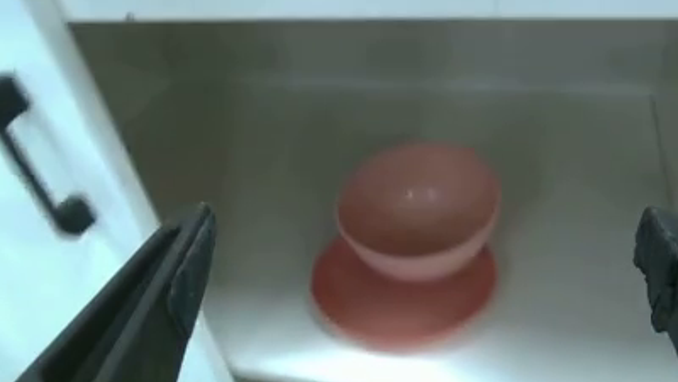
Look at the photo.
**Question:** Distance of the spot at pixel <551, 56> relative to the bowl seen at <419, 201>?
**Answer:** 301 millimetres

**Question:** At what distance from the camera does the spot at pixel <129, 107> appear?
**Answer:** Roughly 856 millimetres from the viewpoint.

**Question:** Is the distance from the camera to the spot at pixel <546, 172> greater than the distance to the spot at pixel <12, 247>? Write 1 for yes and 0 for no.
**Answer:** 1

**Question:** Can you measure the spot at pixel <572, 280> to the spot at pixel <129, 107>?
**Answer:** ~676 millimetres

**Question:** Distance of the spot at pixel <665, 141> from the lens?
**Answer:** 571 millimetres.

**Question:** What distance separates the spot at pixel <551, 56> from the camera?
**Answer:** Maybe 685 millimetres.

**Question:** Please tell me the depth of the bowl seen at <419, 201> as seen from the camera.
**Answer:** Approximately 531 millimetres.

